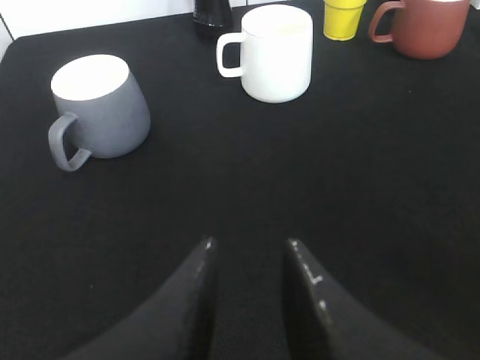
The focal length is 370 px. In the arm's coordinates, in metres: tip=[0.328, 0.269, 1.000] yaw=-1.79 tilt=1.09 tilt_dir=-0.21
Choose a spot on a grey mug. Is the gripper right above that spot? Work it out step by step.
Grey mug: pixel (96, 109)
Going straight down, the gripper lands: below the picture
Error right in the picture ≈ -0.144 m
Error up in the picture ≈ 0.221 m
Picture right, in the arm's axes = (cos(yaw), sin(yaw)) = (cos(-1.79), sin(-1.79)) = (-0.217, -0.976)
Picture up, in the arm's axes = (-sin(yaw), cos(yaw)) = (0.976, -0.217)
Move = error right * picture right + error up * picture up = -0.144 * (-0.217, -0.976) + 0.221 * (0.976, -0.217) = (0.247, 0.093) m
Target = tip + move = (0.328, 0.269) + (0.247, 0.093) = (0.575, 0.362) m
Distance to move = sqrt(0.247^2 + 0.093^2) = 0.264 m
Lined up (within 0.02 m)? 0.264 >= 0.02, so no
